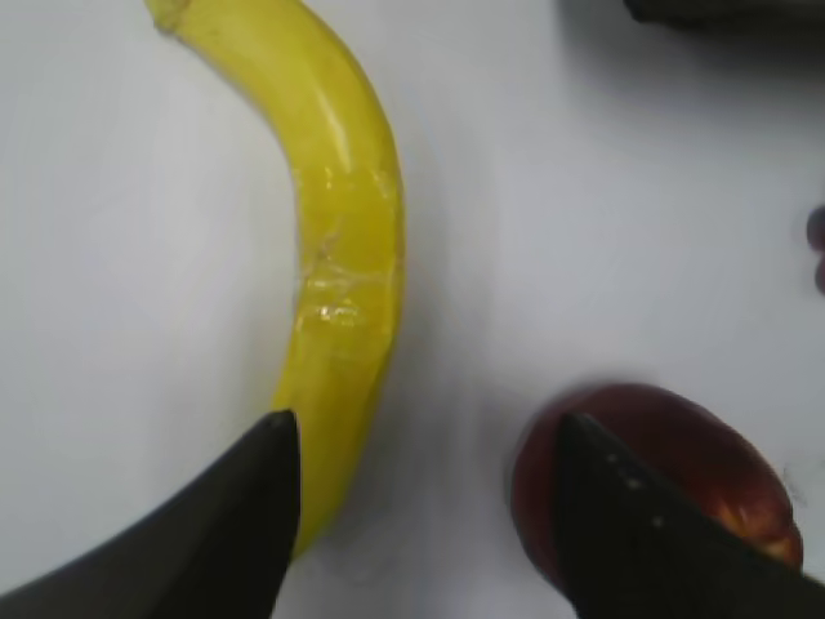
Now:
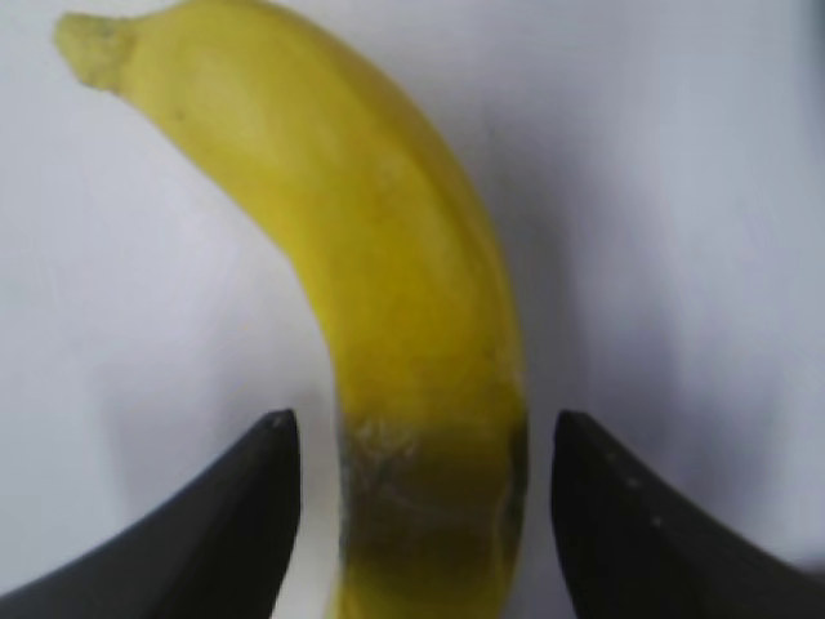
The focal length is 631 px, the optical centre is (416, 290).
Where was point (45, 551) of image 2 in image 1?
[76, 367]
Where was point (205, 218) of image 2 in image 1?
[226, 121]
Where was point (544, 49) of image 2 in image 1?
[437, 34]
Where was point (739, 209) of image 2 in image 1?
[550, 134]
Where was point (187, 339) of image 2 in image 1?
[205, 203]
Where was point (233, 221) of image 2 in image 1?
[245, 124]
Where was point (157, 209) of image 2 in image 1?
[196, 114]
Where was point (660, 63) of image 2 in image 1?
[501, 47]
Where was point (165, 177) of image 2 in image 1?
[203, 93]
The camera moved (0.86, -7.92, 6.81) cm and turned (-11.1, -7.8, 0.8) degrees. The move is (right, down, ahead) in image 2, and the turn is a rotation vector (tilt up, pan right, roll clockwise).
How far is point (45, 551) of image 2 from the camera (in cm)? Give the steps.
Same point in image 1: (76, 367)
Lens distortion: small
Corrected for the turn = (76, 367) rotated by (11.1, 7.8, -0.8) degrees = (182, 247)
Parallax in y = 247 - 551 = -304 px
Pixels from centre = 247 - 290 = -43 px
Depth = (focal length * move down - pixels from centre * move ahead) / parallax = (631 * (-7.92) - (-43) * 6.81) / (-304) = (-4997.52 - (-292.83)) / (-304) = -4704.69 / (-304) = 15.5 cm
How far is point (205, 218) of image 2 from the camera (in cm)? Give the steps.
Same point in image 1: (226, 121)
Lens distortion: small
Corrected for the turn = (226, 121) rotated by (11.1, 7.8, -0.8) degrees = (303, -9)
Parallax in y = -9 - 218 = -227 px
Pixels from centre = -9 - 290 = -299 px
Depth = (focal length * move down - pixels from centre * move ahead) / parallax = (631 * (-7.92) - (-299) * 6.81) / (-227) = (-4997.52 - (-2036.19)) / (-227) = -2961.33 / (-227) = 13.0 cm
